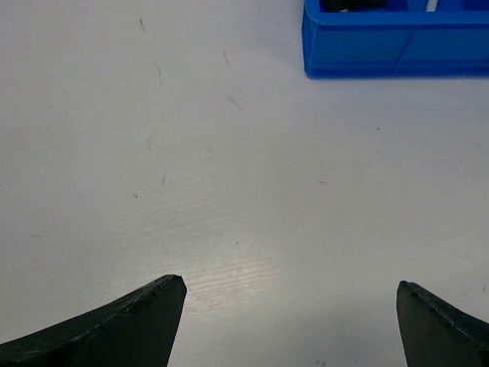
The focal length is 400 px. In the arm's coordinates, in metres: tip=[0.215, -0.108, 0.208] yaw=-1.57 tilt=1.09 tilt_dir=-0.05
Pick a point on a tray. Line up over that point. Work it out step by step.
Tray: at (465, 48)
Going straight down, the gripper lands at: (274, 307)
Offset right in the image ≈ 0.163 m
Offset up in the image ≈ 0.228 m
Image right, in the arm's axes = (cos(yaw), sin(yaw)) = (cos(-1.57), sin(-1.57)) = (0.001, -1.000)
Image up, in the arm's axes = (-sin(yaw), cos(yaw)) = (1.000, 0.001)
Move = offset right · image right + offset up · image up = 0.163 · (0.001, -1.000) + 0.228 · (1.000, 0.001) = (0.228, -0.163) m
Goal = tip + move = (0.215, -0.108) + (0.228, -0.163) = (0.443, -0.271) m
Length of the move = √(0.228² + (-0.163)²) = 0.280 m
Lined up to begin with (within 0.02 m)? 0.280 ≥ 0.02, so no
